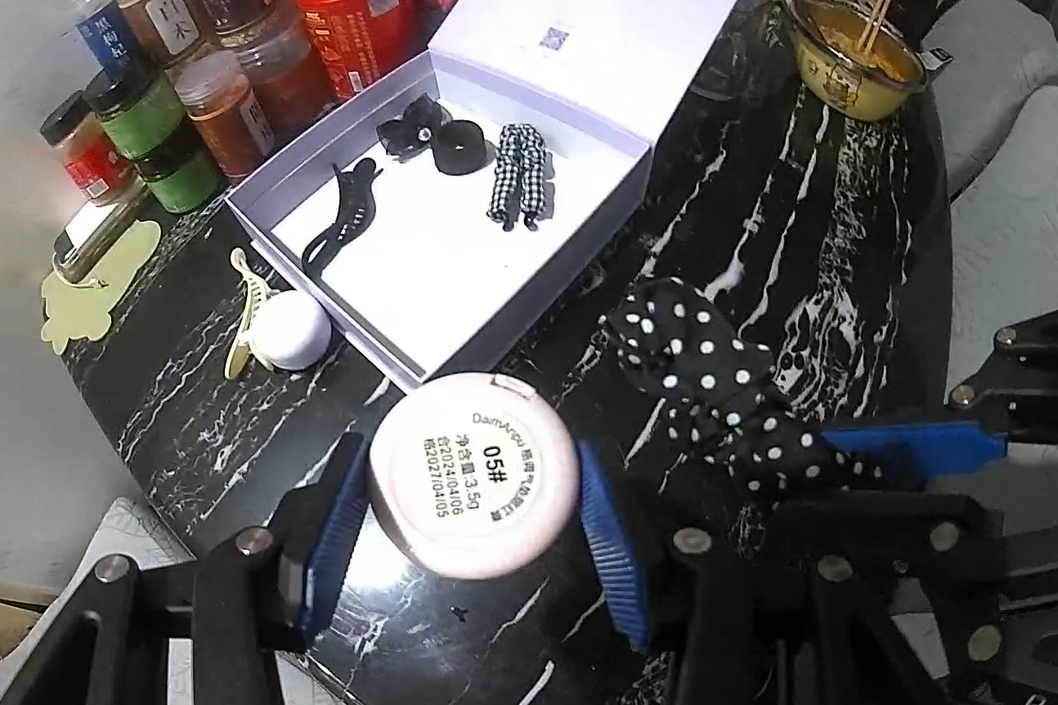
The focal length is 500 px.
The width of the checked scrunchie is 4 centimetres.
A straight line from the yellow clip at [254, 298] to the round pink compact at [476, 477] would be 30 centimetres long.
The z-distance from the camera to the white round case is 30 centimetres.
Taking depth into account, the red canister at [351, 9] and the white round case at [292, 328] are 26 centimetres apart.
The 3D distance between the checked scrunchie at [520, 177] and the black bow at [409, 129] comes to 11 centimetres.
